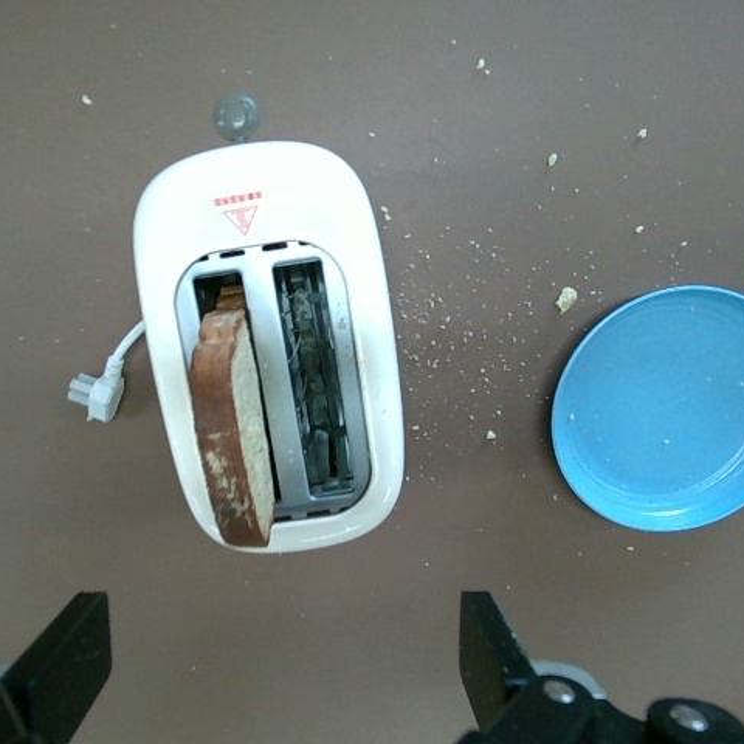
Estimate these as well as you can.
In this camera frame, is the white toaster seen at 268,343 above or below where the gripper is pointing, i.e. should it move up or down?

Up

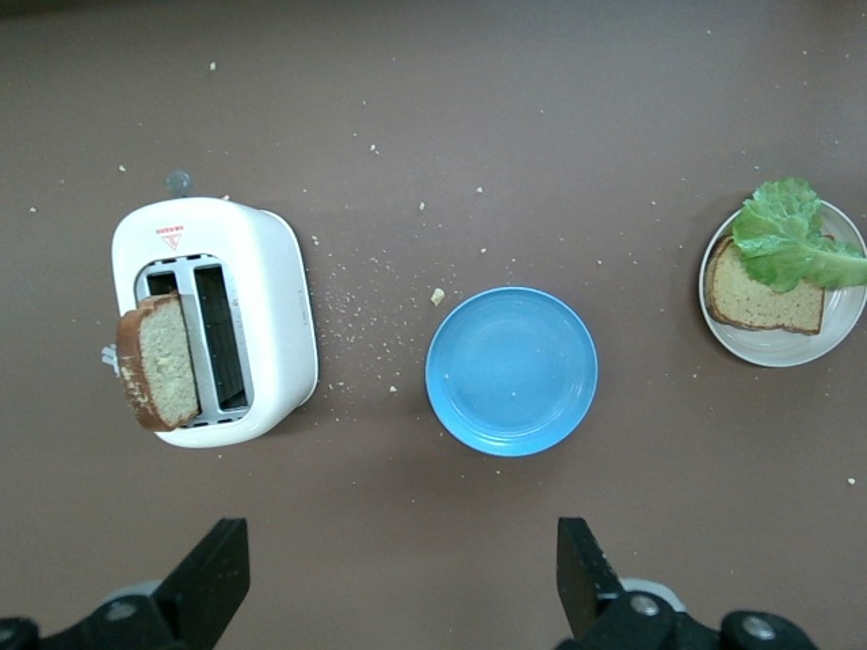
In this camera frame, is the white toaster above or below where the gripper is pointing, i.e. should it move up or down?

Up

